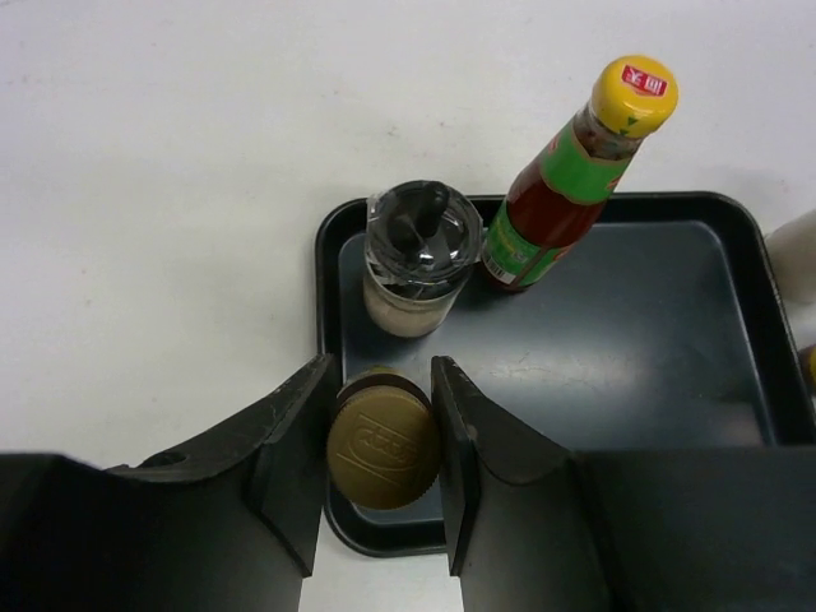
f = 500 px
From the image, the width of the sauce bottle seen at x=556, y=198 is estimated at 4.0 centimetres.
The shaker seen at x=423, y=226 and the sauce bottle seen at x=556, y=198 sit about 7.2 centimetres from each other.
